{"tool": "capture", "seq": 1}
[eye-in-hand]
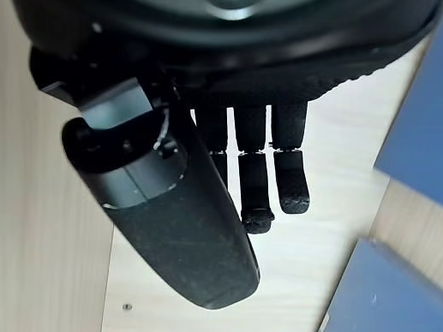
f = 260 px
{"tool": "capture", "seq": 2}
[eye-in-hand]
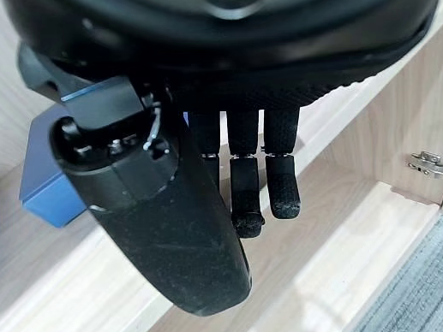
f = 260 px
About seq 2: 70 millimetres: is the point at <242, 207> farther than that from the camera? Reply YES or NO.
YES.
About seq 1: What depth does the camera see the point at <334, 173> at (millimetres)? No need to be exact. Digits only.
345
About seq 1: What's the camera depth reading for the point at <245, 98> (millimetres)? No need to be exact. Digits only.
79
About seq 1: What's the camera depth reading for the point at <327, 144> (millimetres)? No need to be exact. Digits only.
329
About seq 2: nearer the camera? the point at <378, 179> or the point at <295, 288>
point at <295, 288>
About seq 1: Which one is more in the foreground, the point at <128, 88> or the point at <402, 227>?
point at <128, 88>
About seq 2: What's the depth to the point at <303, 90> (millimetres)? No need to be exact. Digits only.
71
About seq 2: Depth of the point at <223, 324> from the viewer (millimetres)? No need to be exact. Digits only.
419
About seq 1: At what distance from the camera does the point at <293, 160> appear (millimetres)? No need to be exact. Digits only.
147
